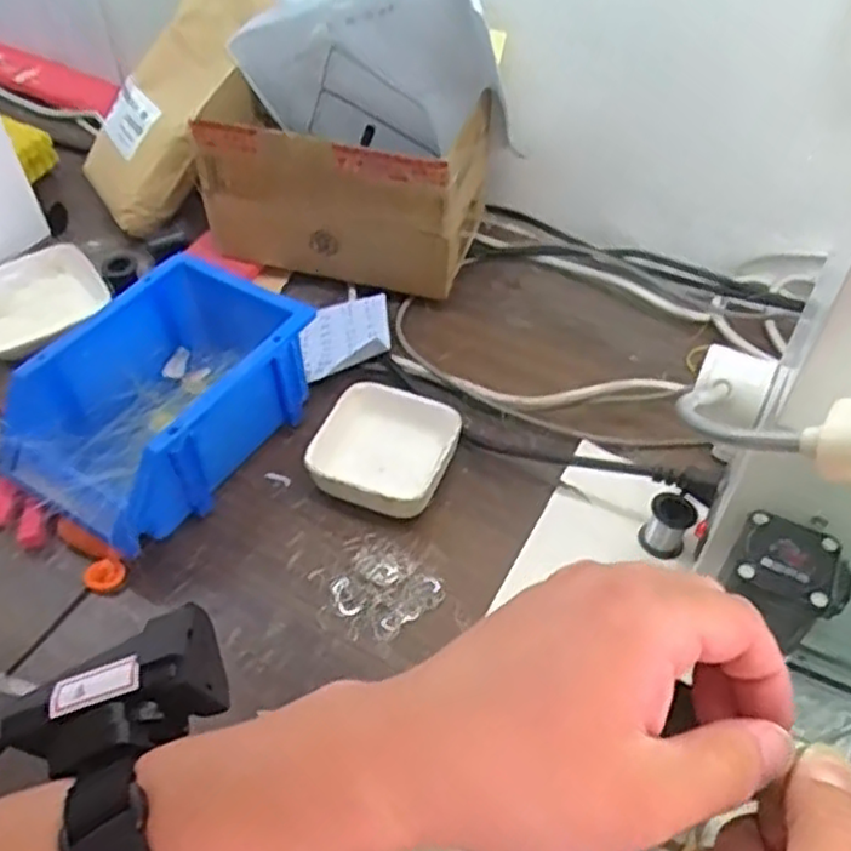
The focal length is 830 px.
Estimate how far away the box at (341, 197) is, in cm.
63.9
